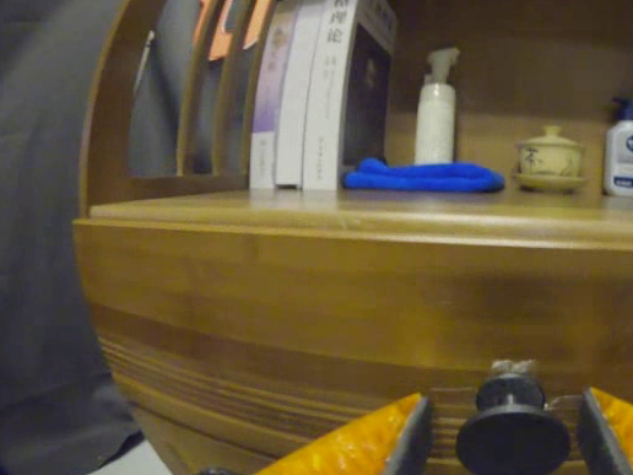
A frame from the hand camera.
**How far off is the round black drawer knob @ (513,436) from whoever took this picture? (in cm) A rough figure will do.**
Around 10 cm.

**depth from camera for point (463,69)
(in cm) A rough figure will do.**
Around 50 cm.

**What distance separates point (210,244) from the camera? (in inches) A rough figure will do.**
Around 7 in.

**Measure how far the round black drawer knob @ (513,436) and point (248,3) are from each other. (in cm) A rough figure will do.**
Around 51 cm.

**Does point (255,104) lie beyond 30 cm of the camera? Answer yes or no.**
Yes.

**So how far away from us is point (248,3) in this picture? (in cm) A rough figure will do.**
Around 39 cm.

